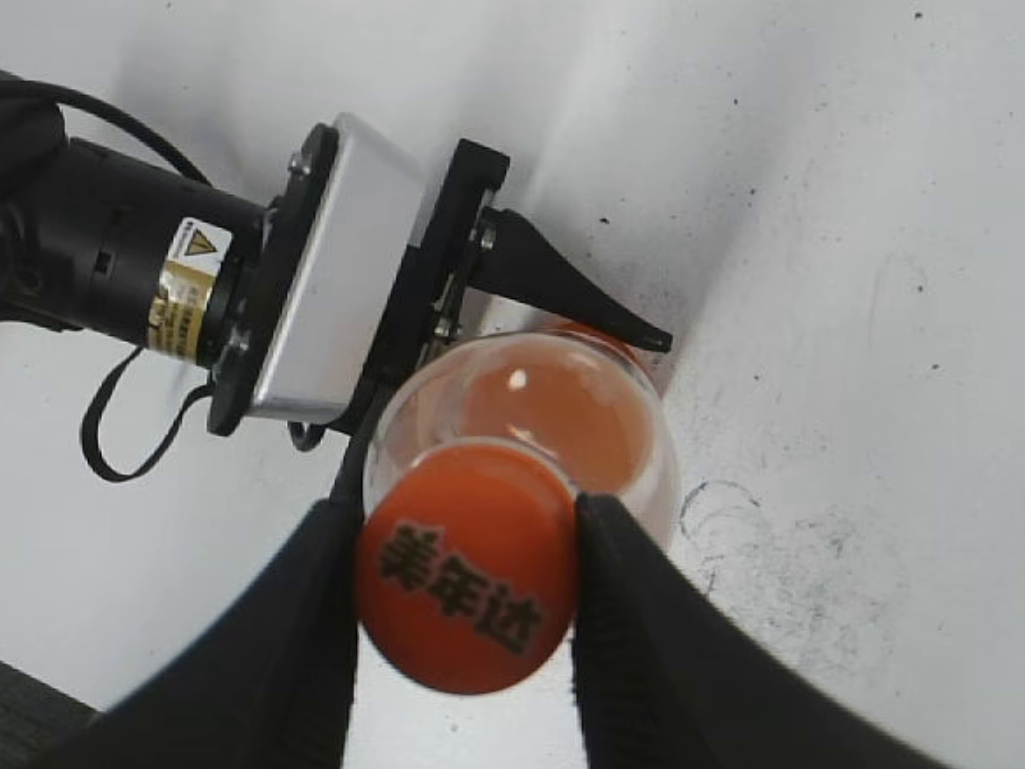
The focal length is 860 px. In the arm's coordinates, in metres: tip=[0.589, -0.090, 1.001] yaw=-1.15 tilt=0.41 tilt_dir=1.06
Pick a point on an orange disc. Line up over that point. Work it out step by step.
Orange disc: pixel (466, 561)
Going straight down, the gripper lands at: (468, 569)
Gap right in the picture ≈ 0.002 m
Gap up in the picture ≈ 0.005 m
Picture right, in the arm's axes = (cos(yaw), sin(yaw)) = (cos(-1.15), sin(-1.15)) = (0.408, -0.913)
Picture up, in the arm's axes = (-sin(yaw), cos(yaw)) = (0.913, 0.408)
Move = gap right × picture right + gap up × picture up = 0.002 × (0.408, -0.913) + 0.005 × (0.913, 0.408) = (0.005, 0.000) m
Goal = tip + move = (0.589, -0.090) + (0.005, 0.000) = (0.594, -0.090) m
Length of the move = √(0.005² + 0.000²) = 0.005 m
Already lined up (within 0.02 m)? 0.005 < 0.02, so yes
